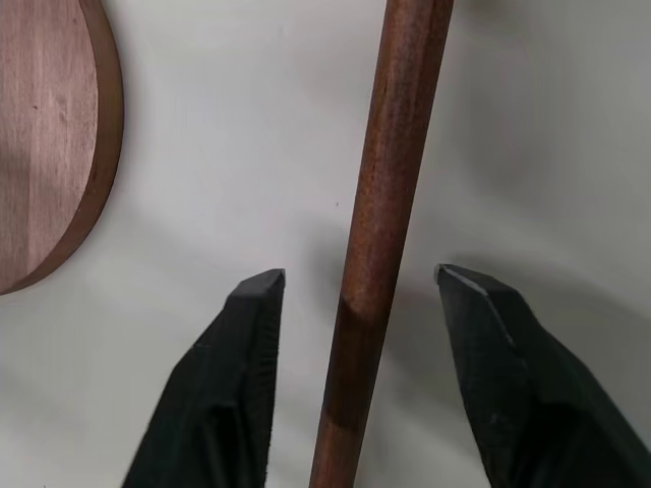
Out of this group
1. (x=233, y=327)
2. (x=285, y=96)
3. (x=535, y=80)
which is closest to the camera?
(x=233, y=327)

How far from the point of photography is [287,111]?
0.398 feet

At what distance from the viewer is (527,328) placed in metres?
0.068

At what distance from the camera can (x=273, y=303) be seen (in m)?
0.083

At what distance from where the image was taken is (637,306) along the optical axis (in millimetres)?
106

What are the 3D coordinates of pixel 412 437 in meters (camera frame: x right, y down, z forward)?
(0.023, 0.048, 0.098)

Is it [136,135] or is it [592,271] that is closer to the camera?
[592,271]

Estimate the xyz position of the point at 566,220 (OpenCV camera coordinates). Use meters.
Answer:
(0.064, -0.006, 0.104)

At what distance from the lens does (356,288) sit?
0.089 meters

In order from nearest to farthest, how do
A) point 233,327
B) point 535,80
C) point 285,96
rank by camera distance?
point 233,327, point 535,80, point 285,96

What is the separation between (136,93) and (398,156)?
3.84 inches

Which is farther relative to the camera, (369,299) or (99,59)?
(99,59)

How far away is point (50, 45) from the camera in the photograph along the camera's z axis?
12.6cm

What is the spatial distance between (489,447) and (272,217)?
0.085 metres

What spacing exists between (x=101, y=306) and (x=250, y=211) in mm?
70

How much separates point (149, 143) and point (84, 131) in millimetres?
20

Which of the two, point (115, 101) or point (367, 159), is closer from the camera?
point (367, 159)

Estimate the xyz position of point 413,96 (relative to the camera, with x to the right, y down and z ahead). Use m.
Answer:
(0.018, -0.029, 0.078)

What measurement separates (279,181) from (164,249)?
4.8cm

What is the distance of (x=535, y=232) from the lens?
0.105 metres

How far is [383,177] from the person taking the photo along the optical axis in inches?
3.25

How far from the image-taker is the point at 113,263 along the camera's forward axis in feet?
0.471

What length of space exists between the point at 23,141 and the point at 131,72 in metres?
0.043
